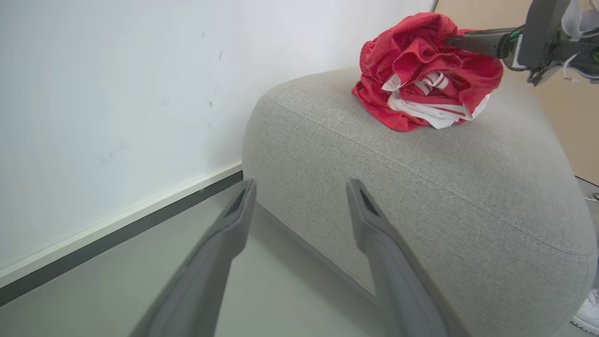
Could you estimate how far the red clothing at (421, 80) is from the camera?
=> 30.1cm.
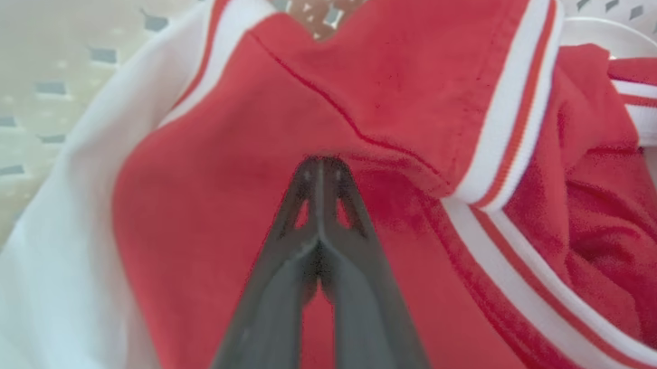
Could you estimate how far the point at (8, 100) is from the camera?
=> 9.1cm.
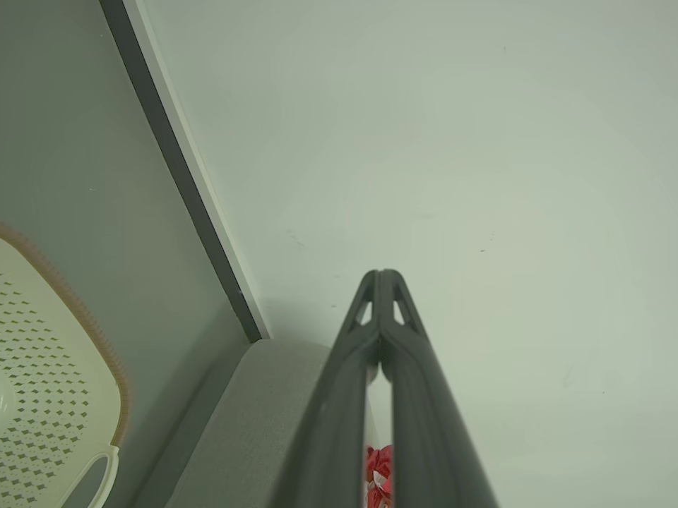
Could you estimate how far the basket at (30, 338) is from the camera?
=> 35.6cm.
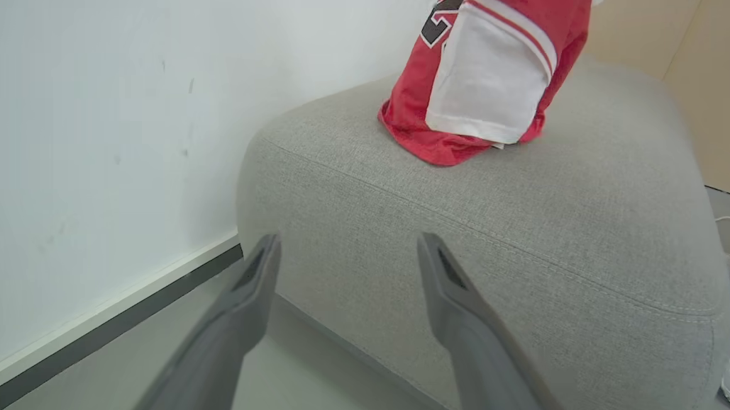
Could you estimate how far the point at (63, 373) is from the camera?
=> 43.1cm.
